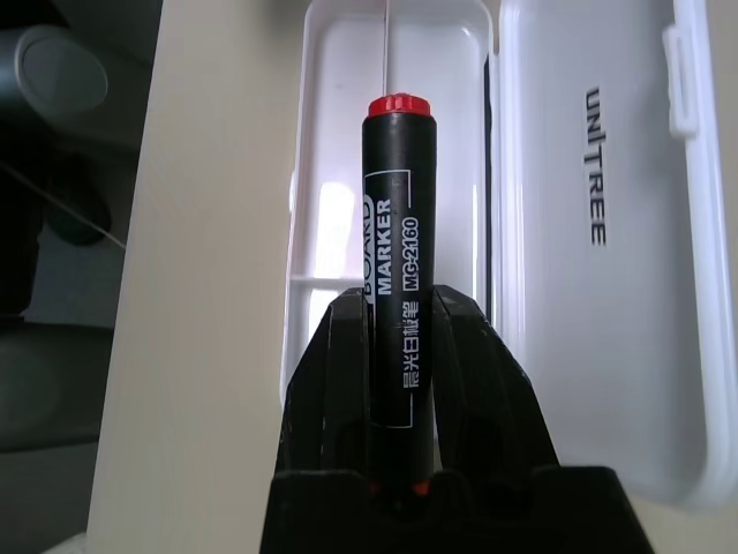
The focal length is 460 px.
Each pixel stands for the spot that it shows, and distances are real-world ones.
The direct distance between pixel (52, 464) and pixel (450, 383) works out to 39.5 inches.
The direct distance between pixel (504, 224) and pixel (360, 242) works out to 2.4 inches.
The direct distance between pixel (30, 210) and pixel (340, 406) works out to 14.9 inches.
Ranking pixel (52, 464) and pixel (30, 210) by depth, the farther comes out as pixel (52, 464).
